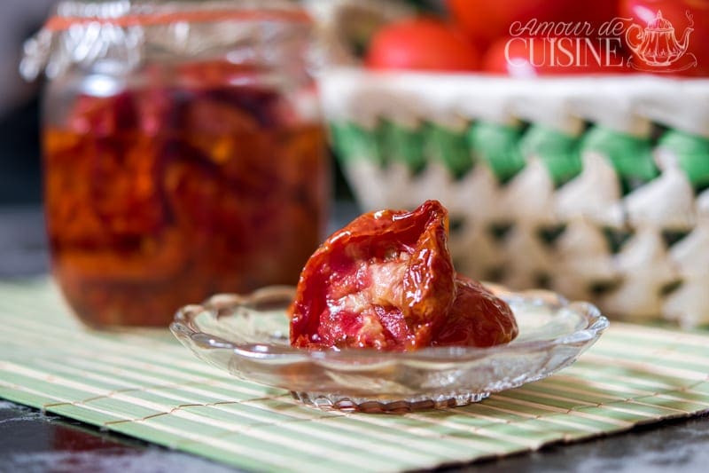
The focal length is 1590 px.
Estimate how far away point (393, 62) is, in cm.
58.9
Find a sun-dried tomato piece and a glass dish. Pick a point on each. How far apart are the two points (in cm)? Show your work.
Sun-dried tomato piece: at (394, 289), depth ≈ 41.9 cm
Glass dish: at (386, 373), depth ≈ 39.9 cm
Offset in the image plane ≈ 2.0 cm
Depth offset = 41.9 − 39.9 = 2.0 cm
Total distance = √(offset in the image plane² + depth offset²) = √(2.0² + 2.0²) = 2.8 cm
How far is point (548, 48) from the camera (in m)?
0.541
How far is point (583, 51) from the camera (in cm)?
53.3
